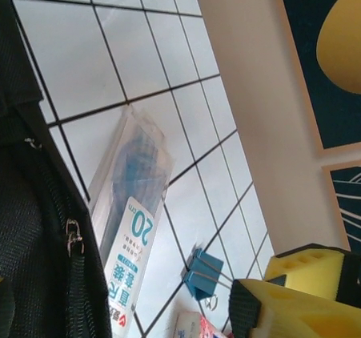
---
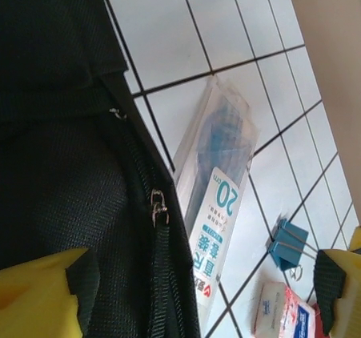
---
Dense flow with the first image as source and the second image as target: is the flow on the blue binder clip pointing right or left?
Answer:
right
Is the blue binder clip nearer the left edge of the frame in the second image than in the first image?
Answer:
no
